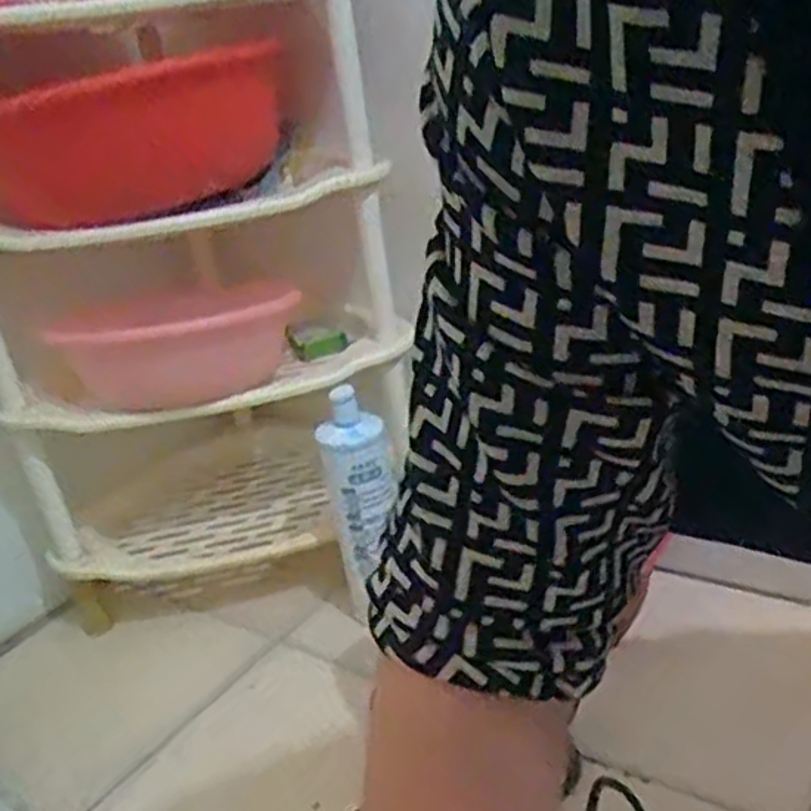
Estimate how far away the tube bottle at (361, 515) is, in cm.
100.3
